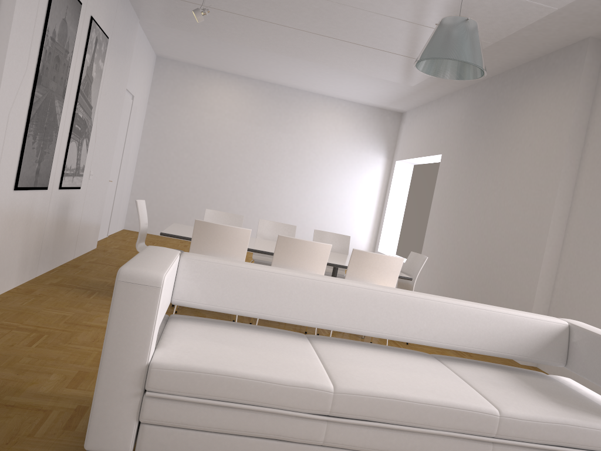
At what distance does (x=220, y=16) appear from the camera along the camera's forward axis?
21.5 feet

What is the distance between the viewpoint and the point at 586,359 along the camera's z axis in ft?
9.32

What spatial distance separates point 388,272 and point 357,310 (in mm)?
1842

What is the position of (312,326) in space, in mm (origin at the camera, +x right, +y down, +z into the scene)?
(64, 591, 2755)

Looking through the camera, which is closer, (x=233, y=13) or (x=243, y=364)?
(x=243, y=364)

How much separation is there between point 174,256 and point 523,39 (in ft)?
16.4

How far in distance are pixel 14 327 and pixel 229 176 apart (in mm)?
7263

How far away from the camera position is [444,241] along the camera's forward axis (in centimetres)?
790

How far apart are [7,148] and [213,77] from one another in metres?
7.00

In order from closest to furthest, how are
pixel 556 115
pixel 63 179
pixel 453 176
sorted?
pixel 63 179 → pixel 556 115 → pixel 453 176

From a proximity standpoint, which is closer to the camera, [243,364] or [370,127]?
[243,364]

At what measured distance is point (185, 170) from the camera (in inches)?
414

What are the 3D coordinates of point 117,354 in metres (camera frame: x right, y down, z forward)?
(-0.71, 0.54, 2.01)

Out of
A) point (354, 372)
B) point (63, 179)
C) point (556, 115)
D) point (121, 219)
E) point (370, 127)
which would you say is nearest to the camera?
point (354, 372)

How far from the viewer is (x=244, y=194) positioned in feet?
35.1

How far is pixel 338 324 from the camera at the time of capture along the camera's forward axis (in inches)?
109

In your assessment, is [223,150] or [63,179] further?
[223,150]

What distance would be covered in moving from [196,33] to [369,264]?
477 cm

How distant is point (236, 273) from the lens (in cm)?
270

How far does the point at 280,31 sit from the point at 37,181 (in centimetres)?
358

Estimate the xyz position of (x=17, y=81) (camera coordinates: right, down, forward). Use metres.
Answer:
(-2.09, -0.98, 3.83)

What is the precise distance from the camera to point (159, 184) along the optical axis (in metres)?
10.5

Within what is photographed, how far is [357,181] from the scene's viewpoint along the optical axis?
435 inches
